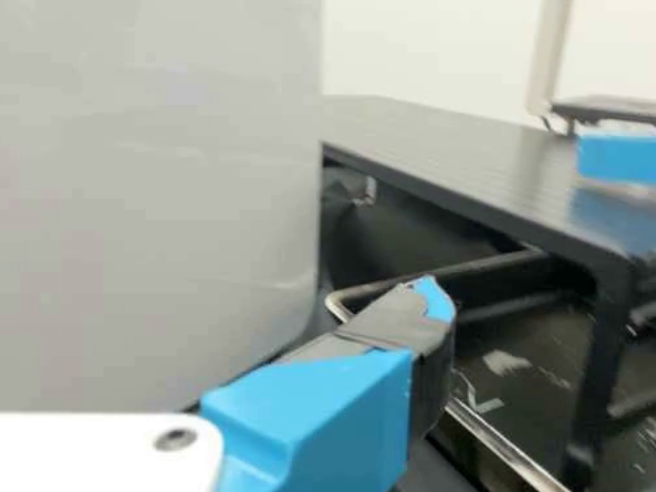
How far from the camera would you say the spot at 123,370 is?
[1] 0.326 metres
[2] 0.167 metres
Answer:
[1]
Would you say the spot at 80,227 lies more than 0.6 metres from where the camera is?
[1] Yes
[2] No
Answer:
[2]
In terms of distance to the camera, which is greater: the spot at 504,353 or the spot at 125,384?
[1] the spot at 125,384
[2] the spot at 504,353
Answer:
[2]
